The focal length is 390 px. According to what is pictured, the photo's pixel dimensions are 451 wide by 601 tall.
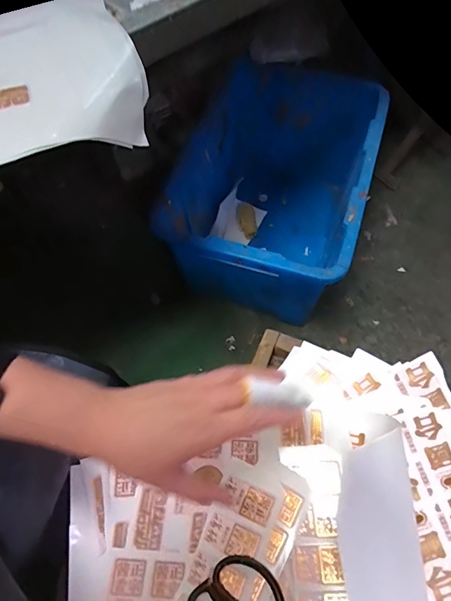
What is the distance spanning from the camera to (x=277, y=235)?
3.576 feet

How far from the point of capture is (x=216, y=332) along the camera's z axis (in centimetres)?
107.5

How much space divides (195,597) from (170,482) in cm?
17.8

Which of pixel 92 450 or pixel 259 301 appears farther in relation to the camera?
pixel 259 301

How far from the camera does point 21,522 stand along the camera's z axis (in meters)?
0.357

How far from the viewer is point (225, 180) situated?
1019mm

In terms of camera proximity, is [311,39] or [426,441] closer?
[426,441]

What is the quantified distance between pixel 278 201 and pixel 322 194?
0.130 m

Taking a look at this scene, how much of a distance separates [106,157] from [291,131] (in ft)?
1.623

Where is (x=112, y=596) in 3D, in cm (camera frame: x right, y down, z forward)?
(-11.3, 29.6, 39.4)

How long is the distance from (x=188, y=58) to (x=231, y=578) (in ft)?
4.286

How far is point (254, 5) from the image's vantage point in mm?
549

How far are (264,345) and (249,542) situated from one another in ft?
0.759

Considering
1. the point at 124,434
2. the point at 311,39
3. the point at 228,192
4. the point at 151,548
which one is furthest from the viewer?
the point at 311,39

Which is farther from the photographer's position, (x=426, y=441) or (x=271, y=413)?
(x=426, y=441)

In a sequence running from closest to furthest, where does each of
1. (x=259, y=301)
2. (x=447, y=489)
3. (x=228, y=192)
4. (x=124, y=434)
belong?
(x=124, y=434) < (x=447, y=489) < (x=259, y=301) < (x=228, y=192)

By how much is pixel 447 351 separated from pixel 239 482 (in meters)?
0.696

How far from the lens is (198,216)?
912 mm

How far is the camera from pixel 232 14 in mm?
524

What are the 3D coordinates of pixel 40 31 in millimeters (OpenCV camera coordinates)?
(-223, -325, 476)

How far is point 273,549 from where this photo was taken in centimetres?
41.9

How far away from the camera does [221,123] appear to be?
0.936 metres

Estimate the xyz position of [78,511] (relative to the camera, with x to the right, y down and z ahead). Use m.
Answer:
(-0.153, 0.220, 0.412)
